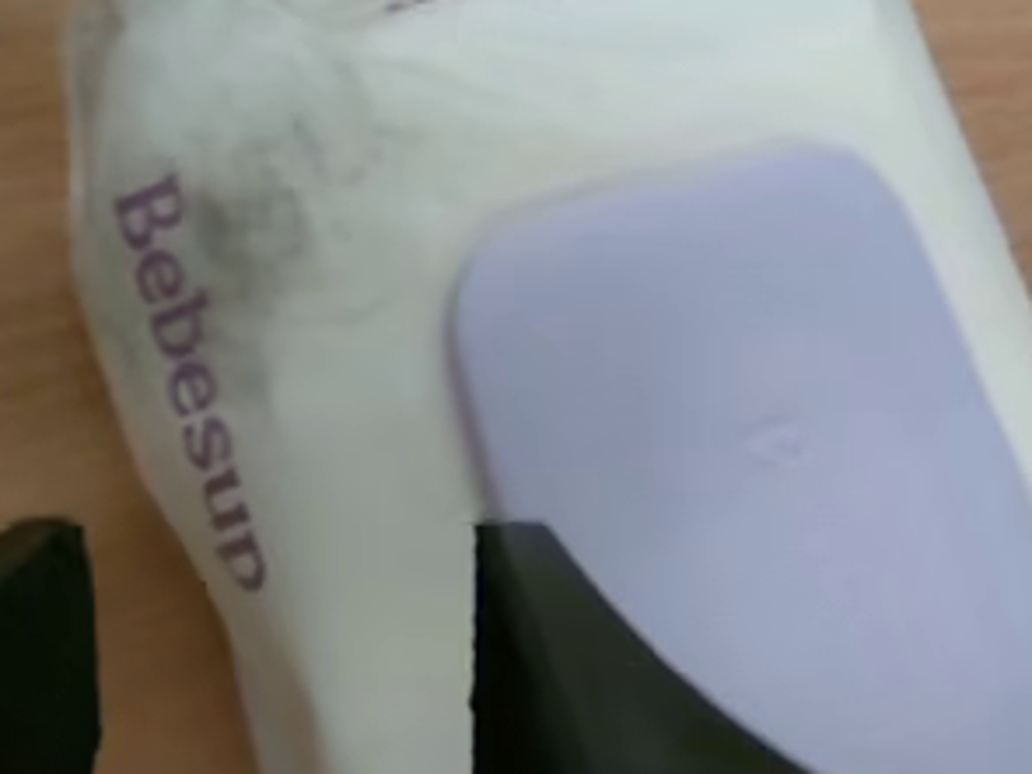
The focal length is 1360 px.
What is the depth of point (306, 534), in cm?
15.4
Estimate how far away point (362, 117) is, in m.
0.165
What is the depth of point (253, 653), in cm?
16.3
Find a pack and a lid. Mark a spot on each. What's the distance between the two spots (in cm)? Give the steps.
Pack: at (327, 225), depth ≈ 16.1 cm
Lid: at (799, 471), depth ≈ 16.4 cm
Difference in the image plane ≈ 6.4 cm
Depth difference = 16.4 − 16.1 = 0.3 cm
Total distance = √(difference in the image plane² + depth difference²) = √(6.4² + 0.3²) = 6.4 cm
